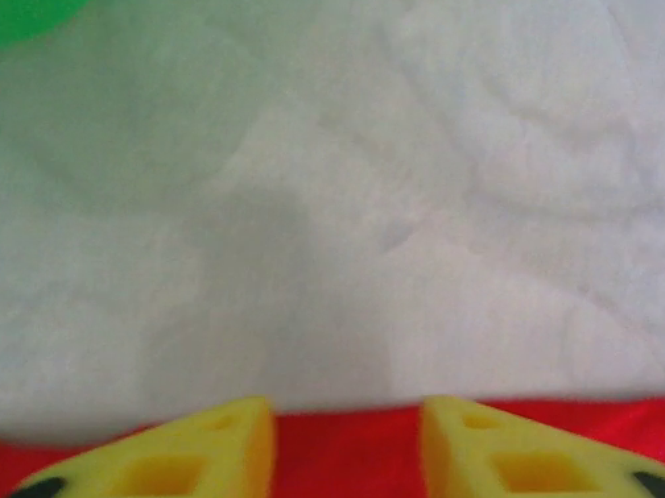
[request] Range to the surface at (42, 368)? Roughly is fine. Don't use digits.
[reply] twelve centimetres
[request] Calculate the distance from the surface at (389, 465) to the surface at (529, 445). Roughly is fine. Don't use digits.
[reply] seven centimetres
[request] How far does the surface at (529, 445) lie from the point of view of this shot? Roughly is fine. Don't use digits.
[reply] seven centimetres
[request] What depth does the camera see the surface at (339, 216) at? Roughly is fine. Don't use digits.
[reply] thirteen centimetres
